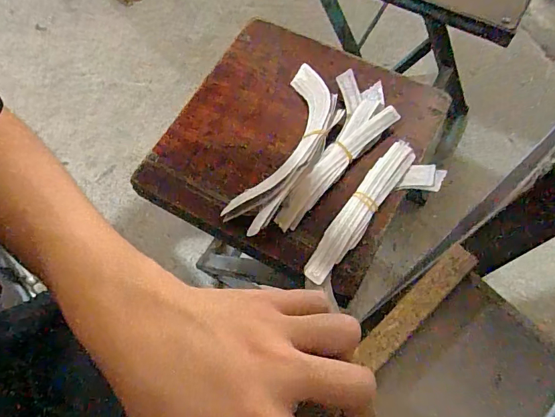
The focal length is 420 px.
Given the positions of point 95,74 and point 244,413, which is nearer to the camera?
point 244,413

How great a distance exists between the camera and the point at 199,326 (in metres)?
0.21

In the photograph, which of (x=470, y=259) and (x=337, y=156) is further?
(x=337, y=156)

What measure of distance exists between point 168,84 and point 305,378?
3.700 ft

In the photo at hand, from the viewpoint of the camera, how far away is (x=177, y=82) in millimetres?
1187

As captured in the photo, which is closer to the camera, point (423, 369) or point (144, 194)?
point (423, 369)

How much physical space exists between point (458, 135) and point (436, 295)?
0.90m

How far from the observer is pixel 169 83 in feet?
3.90

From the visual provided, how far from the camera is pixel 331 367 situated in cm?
20.6

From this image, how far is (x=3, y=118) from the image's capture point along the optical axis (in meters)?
0.29

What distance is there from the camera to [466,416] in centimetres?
24.0

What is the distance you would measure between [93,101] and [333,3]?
2.655 ft

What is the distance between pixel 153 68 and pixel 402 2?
842 mm

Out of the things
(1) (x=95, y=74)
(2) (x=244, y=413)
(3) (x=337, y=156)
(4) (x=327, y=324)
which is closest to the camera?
(2) (x=244, y=413)

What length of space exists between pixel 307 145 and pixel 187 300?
0.994 ft

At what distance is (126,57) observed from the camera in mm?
1228

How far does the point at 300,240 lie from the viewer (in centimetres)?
46.2

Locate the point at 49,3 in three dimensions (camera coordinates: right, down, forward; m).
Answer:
(-0.748, -0.670, 1.368)

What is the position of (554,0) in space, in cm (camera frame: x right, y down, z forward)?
(82.0, -61.5, 123.7)

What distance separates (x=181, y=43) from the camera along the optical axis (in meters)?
1.24

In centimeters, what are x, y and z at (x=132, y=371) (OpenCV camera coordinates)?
(-7.0, 7.8, 20.0)

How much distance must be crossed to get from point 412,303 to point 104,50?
127.7 cm

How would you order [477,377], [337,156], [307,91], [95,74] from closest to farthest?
[477,377] < [337,156] < [307,91] < [95,74]
